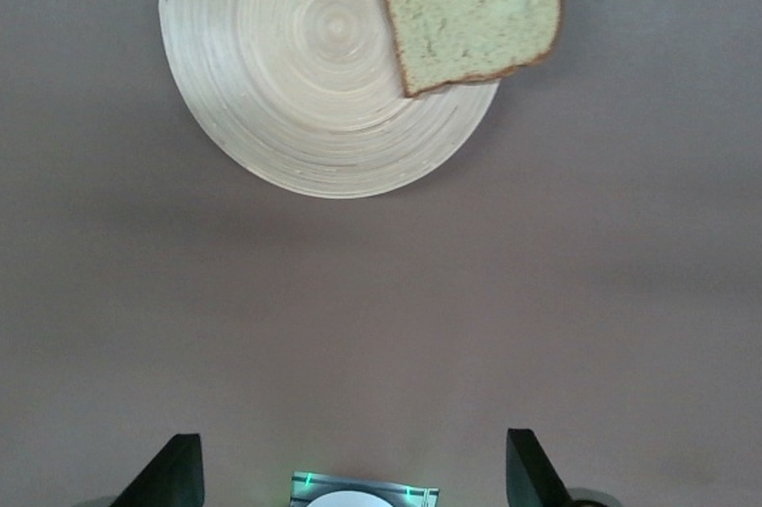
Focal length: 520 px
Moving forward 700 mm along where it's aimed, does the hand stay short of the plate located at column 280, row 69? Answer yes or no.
No
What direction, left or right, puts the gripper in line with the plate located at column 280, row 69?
Left
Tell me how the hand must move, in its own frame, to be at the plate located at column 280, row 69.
93 mm left / 201 mm up / 336 mm forward
